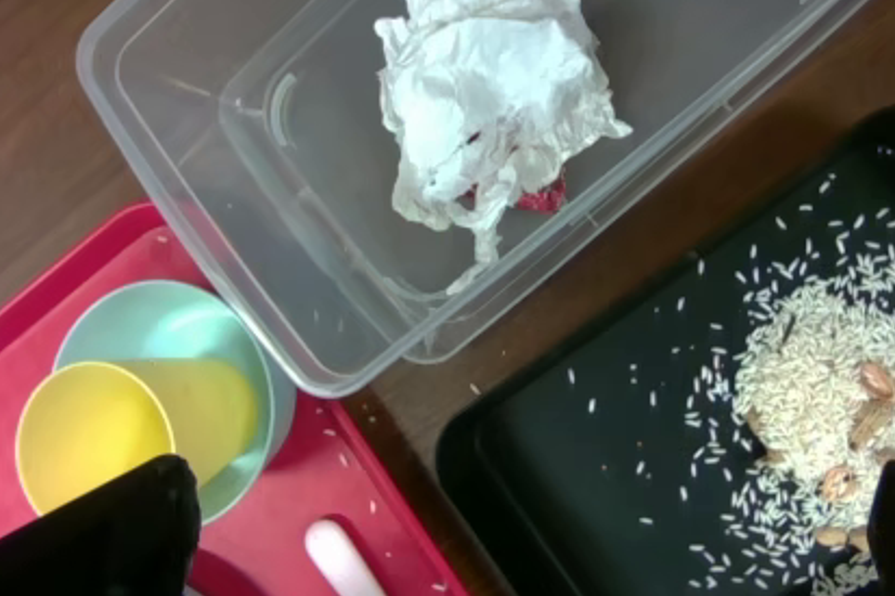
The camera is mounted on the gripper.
how much to nudge the hand left or right for the tissue
Answer: 2.0cm to the left
In order to align with the yellow cup, should the arm translate left or right?
a) left b) right
Answer: a
In the wrist image, what vertical offset does the black tray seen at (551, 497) have from the end effector's pointing axis?
a) 19.4cm up b) 19.4cm down
Answer: b
What side-to-side motion aligns the claw with the black tray?
Answer: 0.8cm to the right
Along the gripper's forward direction, how far do the fingertips have left to the black tray?
a) 194.7cm b) 19.2cm c) 90.0cm d) 41.6cm
Answer: b
How far ahead of the fingertips is the tissue, measured along the gripper's pointing direction?
a) 4.4cm b) 7.8cm c) 13.7cm d) 24.1cm
Answer: d
